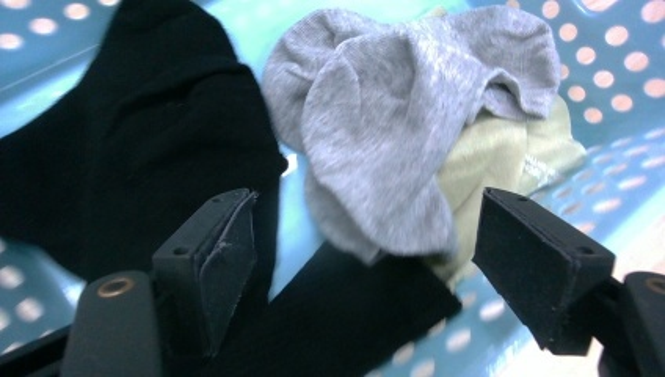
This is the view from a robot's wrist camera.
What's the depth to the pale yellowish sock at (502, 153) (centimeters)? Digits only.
16.4
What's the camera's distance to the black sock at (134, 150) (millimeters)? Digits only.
152
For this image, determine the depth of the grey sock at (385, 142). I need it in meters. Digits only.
0.146
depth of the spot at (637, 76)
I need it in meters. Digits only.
0.159
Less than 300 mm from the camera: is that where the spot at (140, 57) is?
Yes
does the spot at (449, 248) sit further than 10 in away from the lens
No
